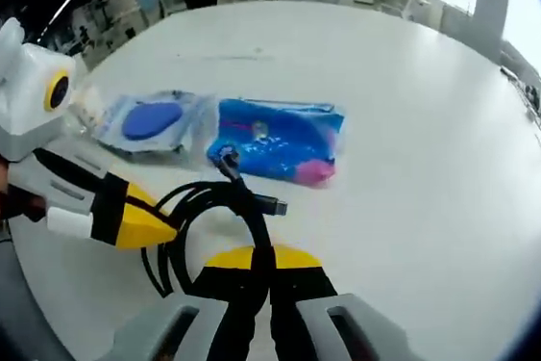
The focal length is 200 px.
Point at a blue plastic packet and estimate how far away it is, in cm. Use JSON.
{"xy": [283, 141], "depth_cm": 20.9}
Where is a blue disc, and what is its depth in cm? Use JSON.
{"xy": [147, 119], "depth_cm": 25.4}
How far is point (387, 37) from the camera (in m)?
0.401
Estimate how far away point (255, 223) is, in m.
0.126
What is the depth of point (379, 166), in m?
0.185
